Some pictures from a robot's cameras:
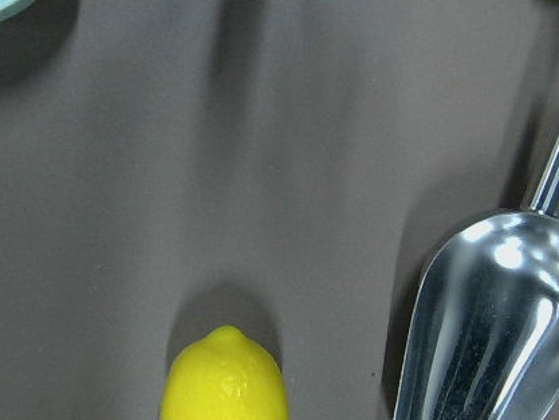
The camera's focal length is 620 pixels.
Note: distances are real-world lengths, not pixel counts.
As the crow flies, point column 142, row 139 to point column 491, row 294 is 206 millimeters.
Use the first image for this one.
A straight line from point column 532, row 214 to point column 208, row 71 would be 187 millimeters long.
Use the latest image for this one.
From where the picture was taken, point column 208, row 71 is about 348 millimeters away.
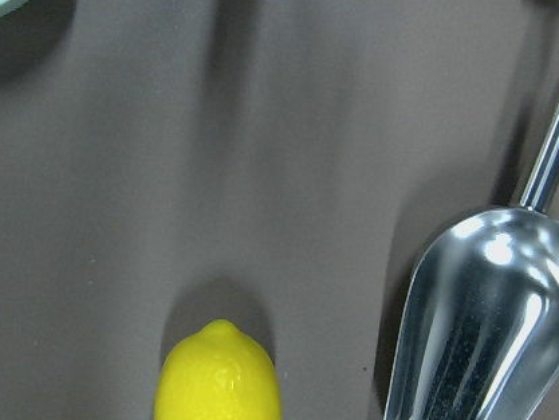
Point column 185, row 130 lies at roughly 349 millimeters from the camera.
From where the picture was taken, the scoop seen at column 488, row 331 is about 346 millimeters away.
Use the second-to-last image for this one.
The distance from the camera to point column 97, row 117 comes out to 338 millimeters.
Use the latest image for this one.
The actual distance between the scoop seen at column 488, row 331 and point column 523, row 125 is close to 125 millimeters.
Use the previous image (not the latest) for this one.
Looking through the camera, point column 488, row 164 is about 371 millimeters away.
